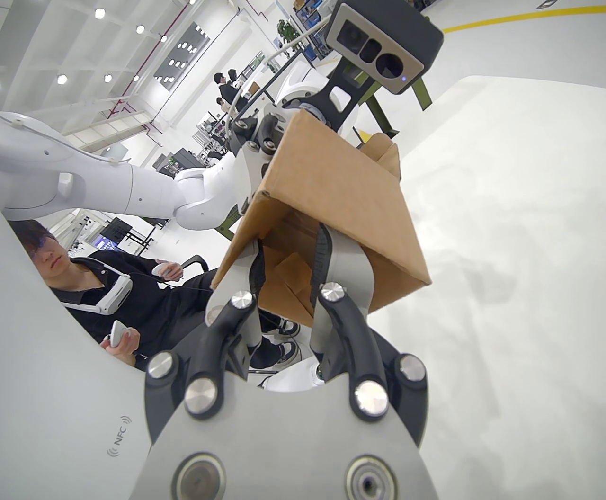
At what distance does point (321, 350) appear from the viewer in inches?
3.43

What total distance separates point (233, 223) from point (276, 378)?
0.532 meters

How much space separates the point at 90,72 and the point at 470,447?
6.918 m

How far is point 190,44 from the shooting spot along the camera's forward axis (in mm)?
5103

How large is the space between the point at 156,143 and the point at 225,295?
6.984 m

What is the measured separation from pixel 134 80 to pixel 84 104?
4.199 ft

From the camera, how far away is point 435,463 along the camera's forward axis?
21.1 cm

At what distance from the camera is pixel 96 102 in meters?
4.932

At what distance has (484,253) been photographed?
0.285 metres

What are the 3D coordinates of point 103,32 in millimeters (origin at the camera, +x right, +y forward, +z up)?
(-3378, 3773, 3880)

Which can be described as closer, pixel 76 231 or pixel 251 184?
pixel 251 184

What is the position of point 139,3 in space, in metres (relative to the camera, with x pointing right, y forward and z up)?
(-2.786, 3.844, 4.537)

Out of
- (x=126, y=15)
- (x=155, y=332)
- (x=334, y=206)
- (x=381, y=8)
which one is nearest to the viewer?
(x=334, y=206)

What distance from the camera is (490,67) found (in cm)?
149.6

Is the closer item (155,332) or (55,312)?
(55,312)

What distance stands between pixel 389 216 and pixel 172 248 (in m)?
4.510

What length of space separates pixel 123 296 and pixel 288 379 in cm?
65.8

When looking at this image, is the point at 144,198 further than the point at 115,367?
Yes

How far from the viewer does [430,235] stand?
0.358m

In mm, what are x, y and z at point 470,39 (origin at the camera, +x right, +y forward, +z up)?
(1740, 1886, 1939)

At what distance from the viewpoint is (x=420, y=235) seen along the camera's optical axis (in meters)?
0.371

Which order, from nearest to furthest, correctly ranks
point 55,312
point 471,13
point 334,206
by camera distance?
point 334,206 < point 55,312 < point 471,13

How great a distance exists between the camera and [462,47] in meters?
1.903
